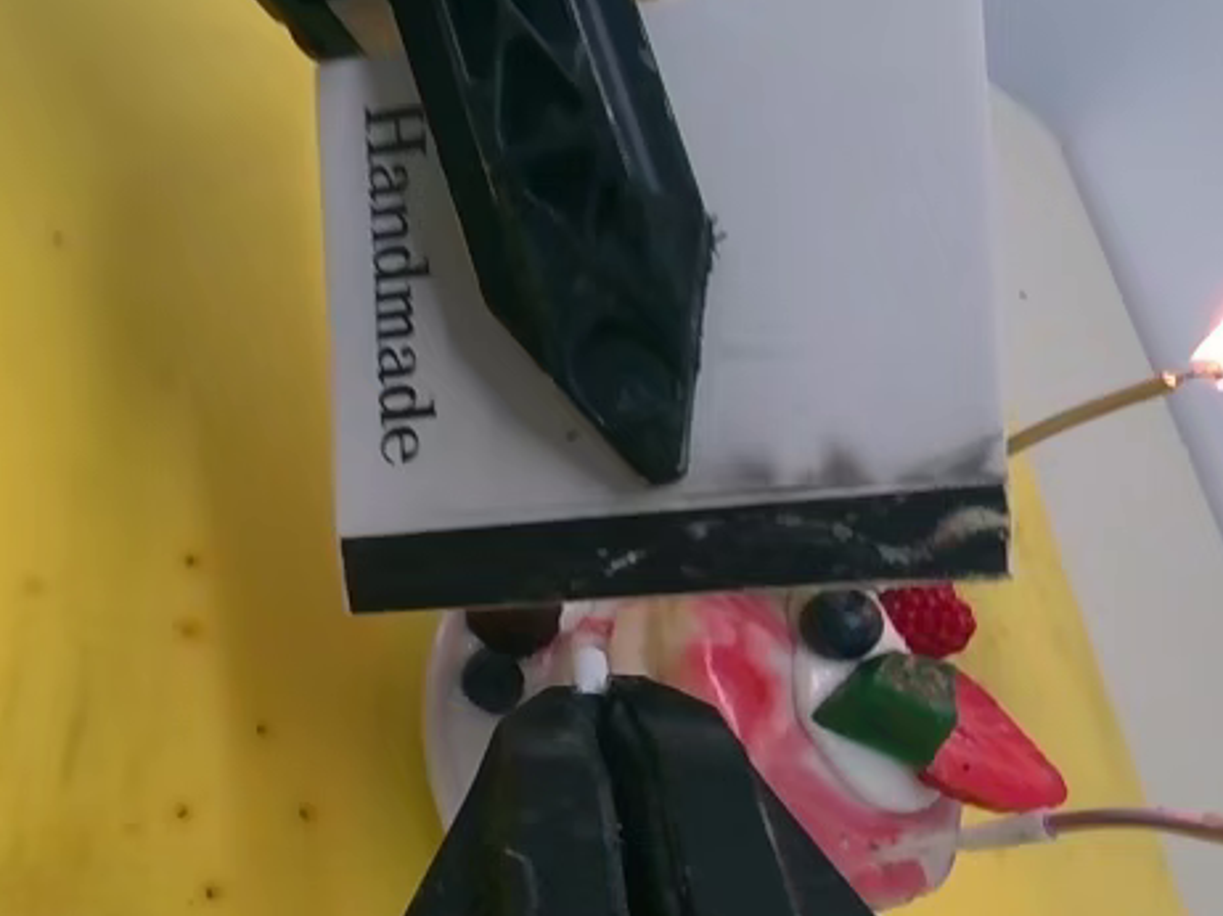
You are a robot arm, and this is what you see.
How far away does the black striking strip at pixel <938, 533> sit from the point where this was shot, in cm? 11.7 cm
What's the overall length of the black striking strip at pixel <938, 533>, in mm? 79 mm
